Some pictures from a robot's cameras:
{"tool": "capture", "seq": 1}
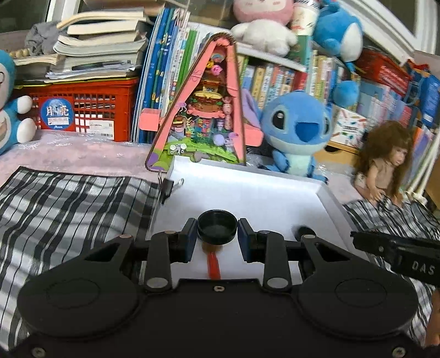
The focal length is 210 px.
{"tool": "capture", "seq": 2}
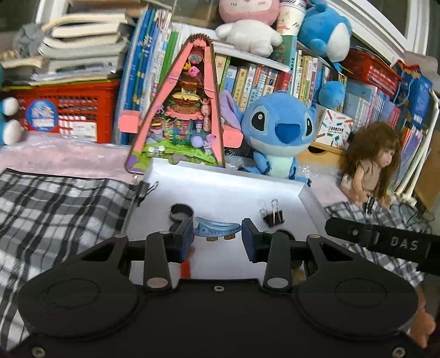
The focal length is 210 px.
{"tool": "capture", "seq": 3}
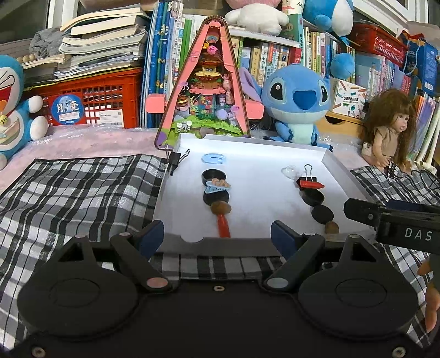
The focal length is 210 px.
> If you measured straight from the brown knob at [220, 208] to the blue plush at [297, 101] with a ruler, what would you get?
24.9 centimetres
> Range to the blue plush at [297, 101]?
34.6 centimetres
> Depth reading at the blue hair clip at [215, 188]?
26.8 centimetres
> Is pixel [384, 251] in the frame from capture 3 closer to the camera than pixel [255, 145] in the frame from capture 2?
yes
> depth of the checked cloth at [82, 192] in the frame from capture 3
24.0 centimetres
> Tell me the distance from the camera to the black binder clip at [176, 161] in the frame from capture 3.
28.1 centimetres
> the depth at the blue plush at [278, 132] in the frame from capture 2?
34.5 centimetres
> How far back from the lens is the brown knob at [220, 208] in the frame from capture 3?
23.9 centimetres
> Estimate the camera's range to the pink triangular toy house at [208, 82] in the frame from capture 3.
33.7 centimetres
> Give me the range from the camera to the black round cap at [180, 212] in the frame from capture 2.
27.5 centimetres
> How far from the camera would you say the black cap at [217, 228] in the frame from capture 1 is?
16.5 centimetres
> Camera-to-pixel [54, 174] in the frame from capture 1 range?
26.1 centimetres
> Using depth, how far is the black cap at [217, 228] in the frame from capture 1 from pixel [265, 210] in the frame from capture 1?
16.9 centimetres
